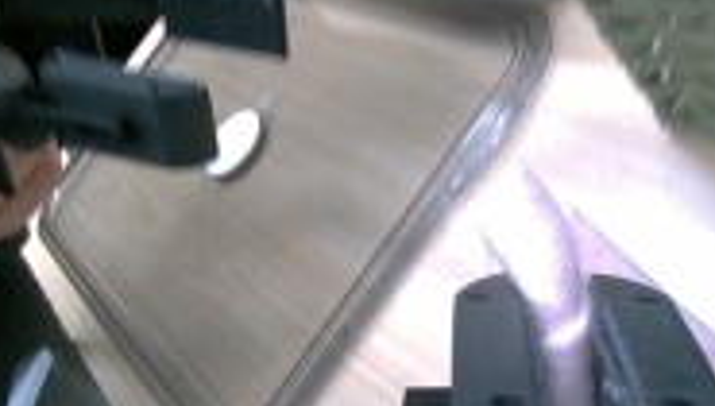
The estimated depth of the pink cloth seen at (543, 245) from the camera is 97 mm.
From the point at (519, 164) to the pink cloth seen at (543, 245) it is 186 mm.
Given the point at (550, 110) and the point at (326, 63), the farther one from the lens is the point at (326, 63).
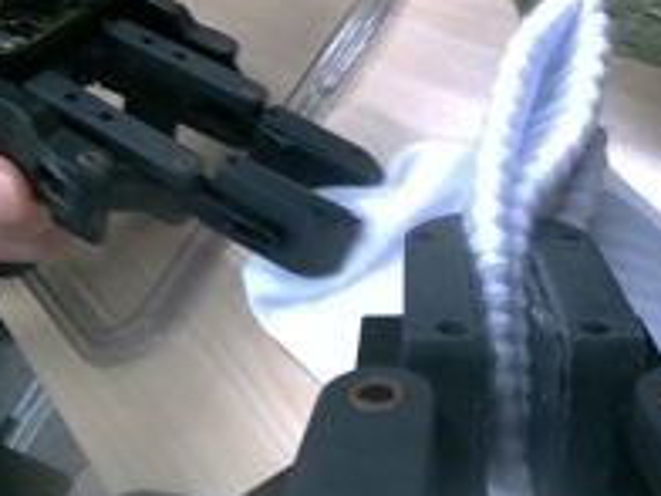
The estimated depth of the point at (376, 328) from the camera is 92 mm.
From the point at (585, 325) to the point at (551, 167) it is 47 mm.
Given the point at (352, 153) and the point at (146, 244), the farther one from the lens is the point at (146, 244).
